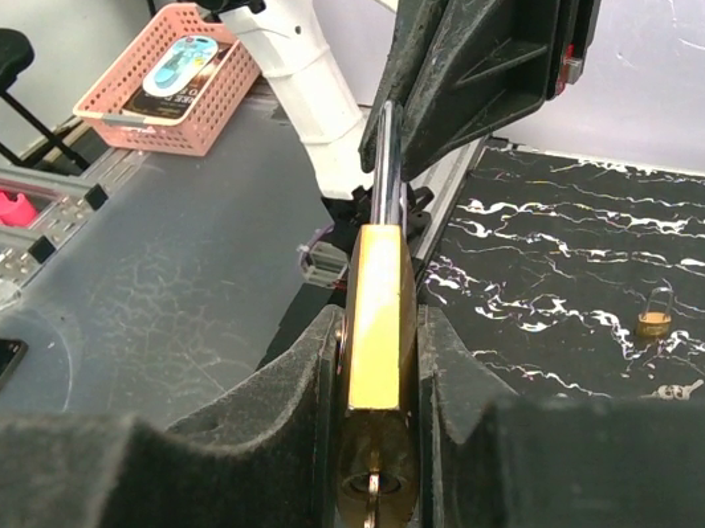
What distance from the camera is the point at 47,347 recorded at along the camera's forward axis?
28.34 inches

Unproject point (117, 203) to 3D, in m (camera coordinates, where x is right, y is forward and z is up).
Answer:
(-0.343, 0.882, 0.090)

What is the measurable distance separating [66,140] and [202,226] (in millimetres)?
1884

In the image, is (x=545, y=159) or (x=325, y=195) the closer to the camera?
(x=325, y=195)

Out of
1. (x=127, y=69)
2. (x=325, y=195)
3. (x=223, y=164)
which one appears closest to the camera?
(x=325, y=195)

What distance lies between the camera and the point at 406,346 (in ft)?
0.350

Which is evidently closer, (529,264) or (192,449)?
(192,449)

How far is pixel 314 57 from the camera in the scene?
49.1 cm

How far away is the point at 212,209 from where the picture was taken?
32.41 inches

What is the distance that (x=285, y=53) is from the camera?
47.9cm

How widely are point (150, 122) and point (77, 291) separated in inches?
10.70

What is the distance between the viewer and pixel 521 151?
77.0cm

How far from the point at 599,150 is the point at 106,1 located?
2.452 m

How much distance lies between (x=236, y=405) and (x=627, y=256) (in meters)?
0.628

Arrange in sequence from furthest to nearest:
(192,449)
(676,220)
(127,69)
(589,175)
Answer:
(127,69) → (589,175) → (676,220) → (192,449)

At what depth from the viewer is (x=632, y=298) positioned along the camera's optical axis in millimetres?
583

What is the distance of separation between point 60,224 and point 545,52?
32.02 inches

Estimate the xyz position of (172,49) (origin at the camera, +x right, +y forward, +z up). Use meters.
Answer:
(-0.306, 1.010, 0.369)

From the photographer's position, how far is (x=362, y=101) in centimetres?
90.8

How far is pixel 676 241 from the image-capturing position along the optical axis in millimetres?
617

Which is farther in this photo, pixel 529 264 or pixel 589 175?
pixel 589 175

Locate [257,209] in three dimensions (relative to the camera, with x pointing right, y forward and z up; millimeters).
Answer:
(-127, 803, 75)

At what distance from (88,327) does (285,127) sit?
0.410 meters
